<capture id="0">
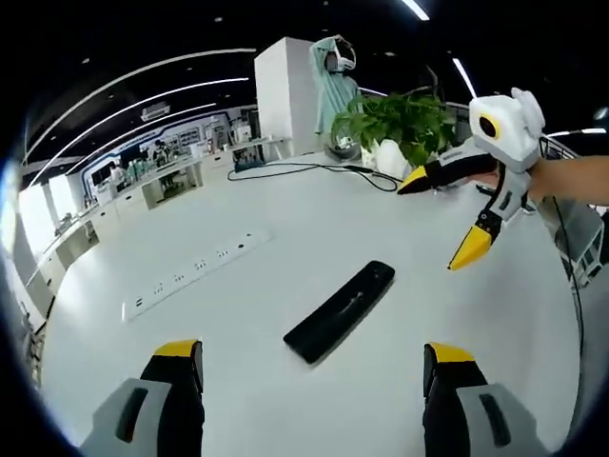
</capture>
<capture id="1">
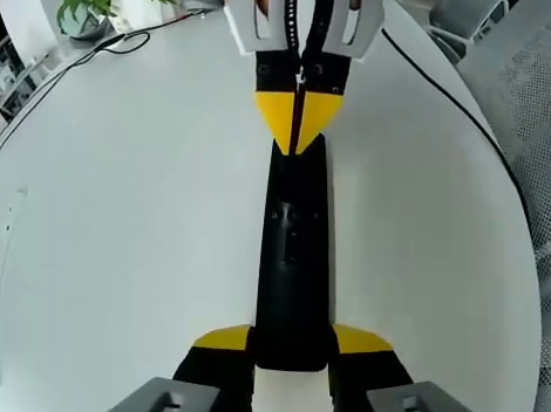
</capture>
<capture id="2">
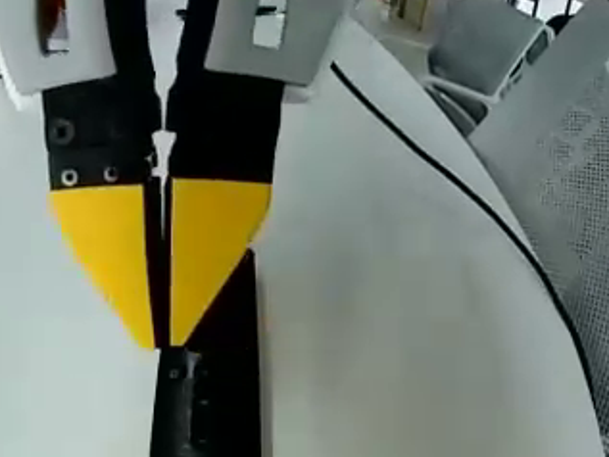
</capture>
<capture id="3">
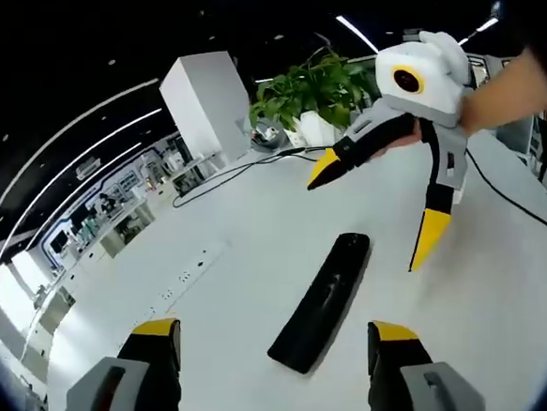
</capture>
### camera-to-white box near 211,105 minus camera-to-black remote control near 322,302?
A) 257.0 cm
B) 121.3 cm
A) 257.0 cm

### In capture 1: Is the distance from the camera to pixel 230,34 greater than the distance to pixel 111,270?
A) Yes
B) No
A) Yes

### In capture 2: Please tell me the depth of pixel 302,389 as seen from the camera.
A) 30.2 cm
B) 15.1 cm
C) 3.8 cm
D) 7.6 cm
B) 15.1 cm

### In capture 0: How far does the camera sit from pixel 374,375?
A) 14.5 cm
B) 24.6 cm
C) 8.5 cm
A) 14.5 cm

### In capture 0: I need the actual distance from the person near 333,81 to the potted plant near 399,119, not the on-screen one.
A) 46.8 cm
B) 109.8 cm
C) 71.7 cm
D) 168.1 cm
B) 109.8 cm

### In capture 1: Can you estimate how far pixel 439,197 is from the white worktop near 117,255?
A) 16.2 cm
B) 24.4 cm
B) 24.4 cm

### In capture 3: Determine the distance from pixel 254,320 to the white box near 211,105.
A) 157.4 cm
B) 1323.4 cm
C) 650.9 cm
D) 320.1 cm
D) 320.1 cm

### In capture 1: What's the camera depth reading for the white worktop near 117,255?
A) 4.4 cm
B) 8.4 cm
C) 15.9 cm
C) 15.9 cm

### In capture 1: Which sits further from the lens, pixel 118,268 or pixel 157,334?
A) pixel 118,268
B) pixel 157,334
A) pixel 118,268

